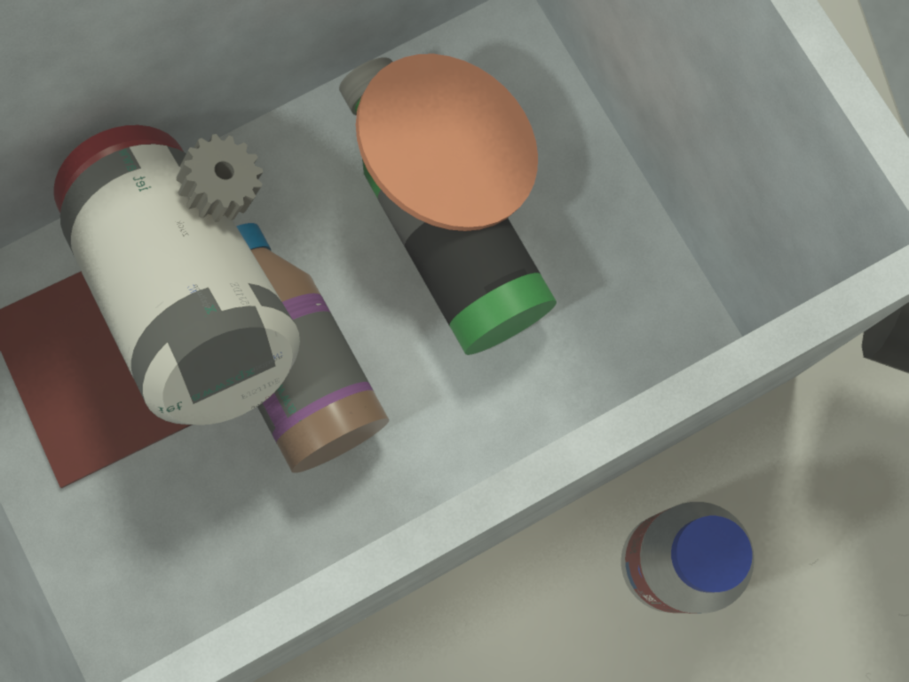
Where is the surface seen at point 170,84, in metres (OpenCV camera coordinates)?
(-0.127, -0.115, 0.561)

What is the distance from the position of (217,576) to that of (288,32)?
0.26 m

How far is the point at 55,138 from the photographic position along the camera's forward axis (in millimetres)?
552

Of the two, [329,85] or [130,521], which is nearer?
[130,521]

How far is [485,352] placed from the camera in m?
0.61

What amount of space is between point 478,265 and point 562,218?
0.251 ft

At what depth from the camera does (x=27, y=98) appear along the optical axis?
1.675 feet

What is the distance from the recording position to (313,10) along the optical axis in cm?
56.6

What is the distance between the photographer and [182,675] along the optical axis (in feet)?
1.22

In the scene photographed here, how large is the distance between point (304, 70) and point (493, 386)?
0.595 ft

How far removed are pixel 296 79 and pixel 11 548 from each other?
262 millimetres

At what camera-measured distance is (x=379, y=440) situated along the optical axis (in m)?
0.60

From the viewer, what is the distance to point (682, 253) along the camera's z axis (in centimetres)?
62.4

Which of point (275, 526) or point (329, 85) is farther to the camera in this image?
point (329, 85)

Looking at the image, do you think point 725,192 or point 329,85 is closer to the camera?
point 725,192

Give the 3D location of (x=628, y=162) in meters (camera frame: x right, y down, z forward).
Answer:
(0.088, -0.091, 0.634)

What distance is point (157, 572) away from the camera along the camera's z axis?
590 millimetres
